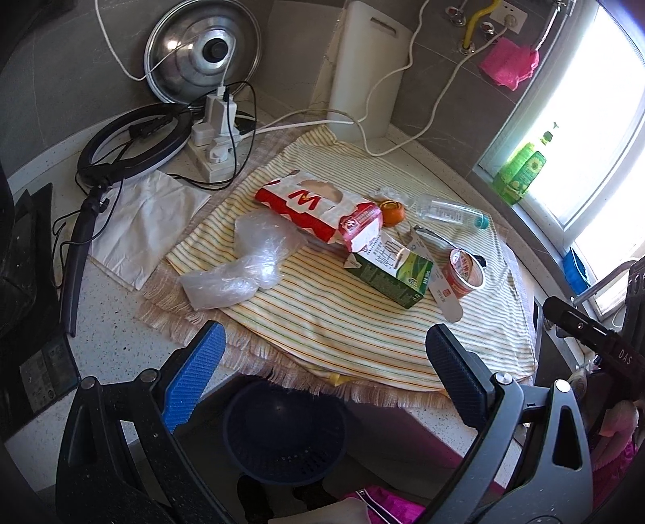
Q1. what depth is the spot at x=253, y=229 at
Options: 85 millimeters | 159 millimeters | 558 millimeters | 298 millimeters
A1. 298 millimeters

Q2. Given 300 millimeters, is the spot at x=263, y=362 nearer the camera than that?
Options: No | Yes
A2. Yes

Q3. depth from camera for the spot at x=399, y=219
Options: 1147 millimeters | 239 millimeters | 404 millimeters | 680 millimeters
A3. 404 millimeters

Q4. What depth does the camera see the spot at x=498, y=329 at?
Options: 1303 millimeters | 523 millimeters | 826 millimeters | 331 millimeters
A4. 331 millimeters

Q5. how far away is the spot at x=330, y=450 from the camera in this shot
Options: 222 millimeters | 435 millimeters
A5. 435 millimeters

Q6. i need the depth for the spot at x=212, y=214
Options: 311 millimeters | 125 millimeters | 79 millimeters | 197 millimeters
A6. 311 millimeters

